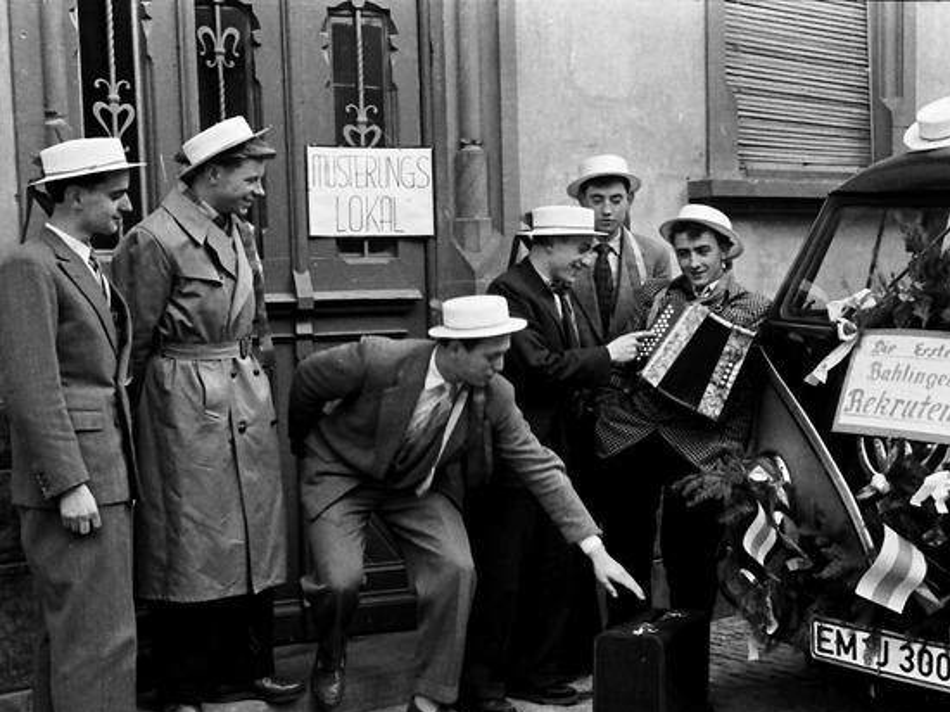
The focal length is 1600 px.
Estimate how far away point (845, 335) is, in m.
5.80
